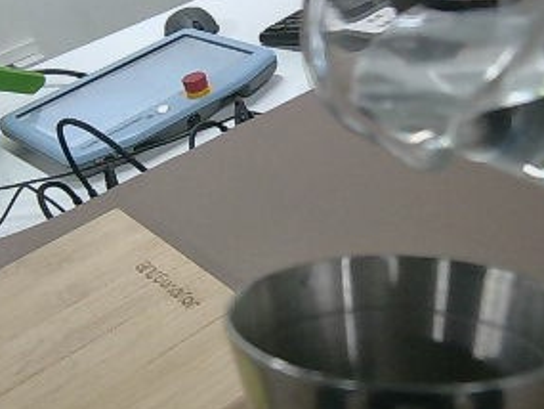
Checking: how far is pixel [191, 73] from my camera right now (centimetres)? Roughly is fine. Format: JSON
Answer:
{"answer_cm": 105}
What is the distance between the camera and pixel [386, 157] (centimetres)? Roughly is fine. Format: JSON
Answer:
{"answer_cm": 65}
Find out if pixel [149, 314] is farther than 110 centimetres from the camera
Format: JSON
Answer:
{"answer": false}
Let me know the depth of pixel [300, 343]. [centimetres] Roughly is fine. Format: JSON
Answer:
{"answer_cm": 13}
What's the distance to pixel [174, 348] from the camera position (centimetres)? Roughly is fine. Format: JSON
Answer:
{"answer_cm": 49}
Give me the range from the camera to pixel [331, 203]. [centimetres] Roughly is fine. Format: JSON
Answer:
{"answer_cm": 61}
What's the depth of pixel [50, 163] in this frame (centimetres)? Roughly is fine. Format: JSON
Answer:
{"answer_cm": 103}
